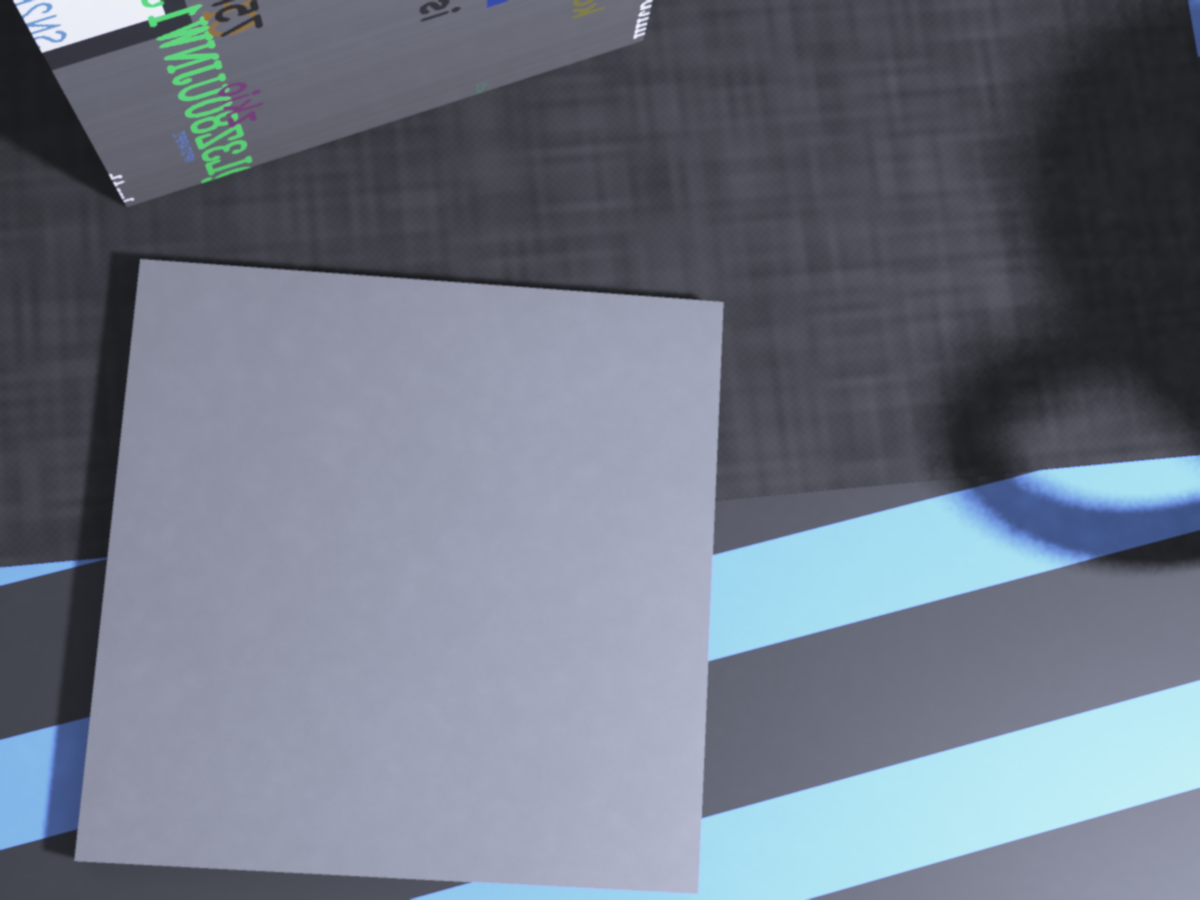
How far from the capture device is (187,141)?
0.964ft

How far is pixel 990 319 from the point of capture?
1.048 feet

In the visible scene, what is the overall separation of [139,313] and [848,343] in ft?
0.395

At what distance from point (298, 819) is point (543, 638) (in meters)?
0.048

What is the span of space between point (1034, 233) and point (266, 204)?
0.442ft

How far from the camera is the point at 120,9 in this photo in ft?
0.802

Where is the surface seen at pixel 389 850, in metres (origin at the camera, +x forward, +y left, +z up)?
(0.288, 0.033, -0.063)

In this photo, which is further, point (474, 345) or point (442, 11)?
point (474, 345)

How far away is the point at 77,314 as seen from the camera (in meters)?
0.307

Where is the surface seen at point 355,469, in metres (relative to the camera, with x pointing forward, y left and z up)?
(0.300, 0.040, -0.003)

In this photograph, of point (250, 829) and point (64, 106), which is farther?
point (64, 106)

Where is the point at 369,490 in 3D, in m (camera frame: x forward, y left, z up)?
(0.299, 0.038, -0.007)

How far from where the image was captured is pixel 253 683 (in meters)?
0.292

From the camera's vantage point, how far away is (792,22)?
0.328 m

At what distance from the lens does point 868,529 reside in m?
0.311

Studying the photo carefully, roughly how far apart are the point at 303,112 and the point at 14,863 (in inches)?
5.09

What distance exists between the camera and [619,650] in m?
0.297

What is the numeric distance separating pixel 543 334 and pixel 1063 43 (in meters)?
0.111

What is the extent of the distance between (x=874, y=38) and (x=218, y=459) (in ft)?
0.453

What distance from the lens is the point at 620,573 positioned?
0.983 feet

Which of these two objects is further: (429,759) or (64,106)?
(64,106)
